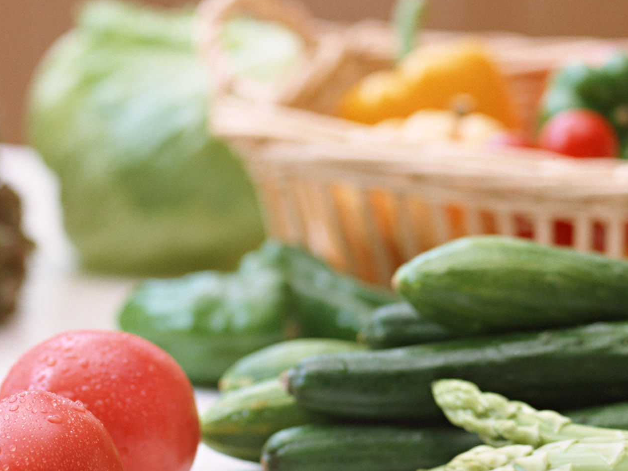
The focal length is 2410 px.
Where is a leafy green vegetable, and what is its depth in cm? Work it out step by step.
Position in the image: (146, 141)
Opposite edges: (120, 0), (173, 272)
Size in pixels = √((173 − 120)² + (272 − 0)²) = 277 px
Actual size ≈ 16.4 cm
Depth = focal length × actual size ÷ size in pixels = 2410 × 16.4 ÷ 277 = 142.7 cm
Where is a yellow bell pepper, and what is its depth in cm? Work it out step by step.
Position in the image: (432, 87)
Opposite edges: (342, 98), (504, 78)
Size in pixels = √((504 − 342)² + (98 − 78)²) = 163 px
Actual size ≈ 9.4 cm
Depth = focal length × actual size ÷ size in pixels = 2410 × 9.4 ÷ 163 = 139.0 cm
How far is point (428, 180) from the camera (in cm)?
112.8
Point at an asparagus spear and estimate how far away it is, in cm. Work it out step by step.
Position in the image: (504, 416)
Opposite edges: (432, 395), (618, 435)
Size in pixels = √((618 − 432)² + (435 − 395)²) = 190 px
Actual size ≈ 7.5 cm
Depth = focal length × actual size ÷ size in pixels = 2410 × 7.5 ÷ 190 = 95.1 cm
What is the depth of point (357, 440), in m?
0.985
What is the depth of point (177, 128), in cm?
140.9
